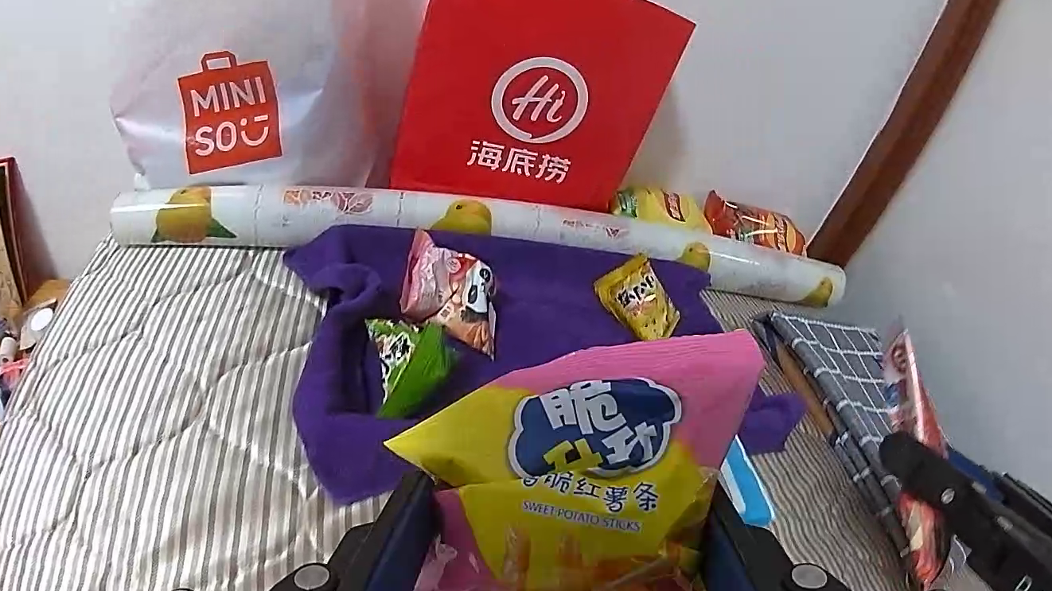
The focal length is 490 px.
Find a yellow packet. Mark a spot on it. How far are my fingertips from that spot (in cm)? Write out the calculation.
Where the fingertips would meet: pixel (555, 485), depth ≈ 13.1 cm
Yellow packet: pixel (639, 297), depth ≈ 40.9 cm
Forward = object depth - fingertip depth = 40.9 - 13.1 = 27.8 cm
Right of the fingertips ≈ 7.0 cm
Down from the fingertips ≈ -8.6 cm
Distance = √(forward² + right² + down²) = √(27.8² + 7.0² + (-8.6)²) = 29.9 cm
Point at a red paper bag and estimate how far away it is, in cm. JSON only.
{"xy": [536, 66], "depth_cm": 36.0}
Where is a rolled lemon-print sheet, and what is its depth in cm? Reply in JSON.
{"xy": [486, 224], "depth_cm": 40.9}
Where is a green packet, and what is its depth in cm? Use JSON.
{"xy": [411, 369], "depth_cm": 26.5}
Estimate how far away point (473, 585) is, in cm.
10.5
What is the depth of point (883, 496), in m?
0.355
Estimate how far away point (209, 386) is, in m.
0.260
